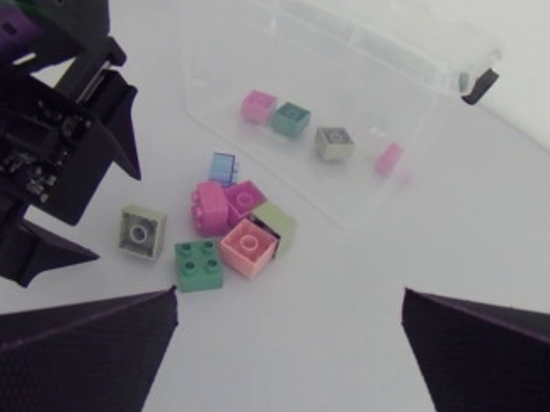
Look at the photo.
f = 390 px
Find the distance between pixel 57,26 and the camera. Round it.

9 cm

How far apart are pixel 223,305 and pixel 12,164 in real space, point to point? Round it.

18 cm

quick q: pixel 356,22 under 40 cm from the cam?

yes

